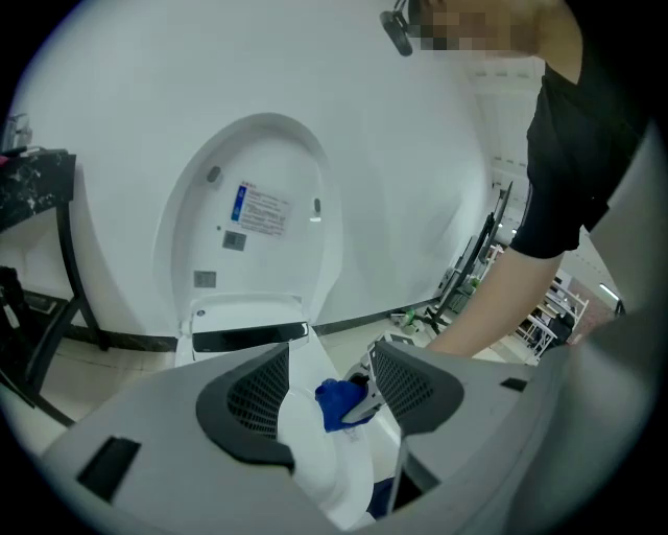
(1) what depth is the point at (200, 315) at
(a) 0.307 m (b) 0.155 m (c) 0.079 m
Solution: a
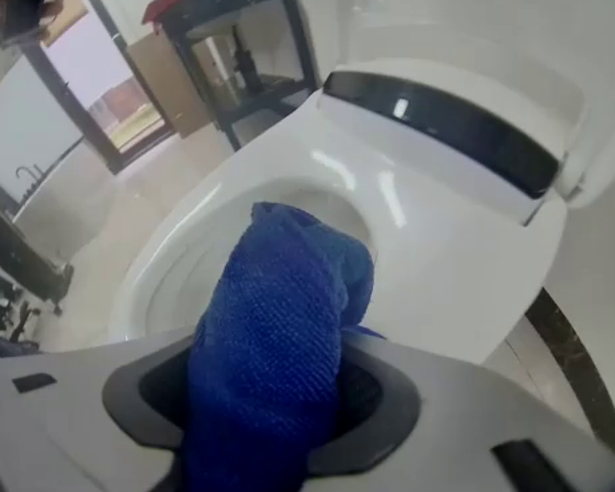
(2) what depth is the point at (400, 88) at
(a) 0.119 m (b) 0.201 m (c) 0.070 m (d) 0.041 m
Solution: b
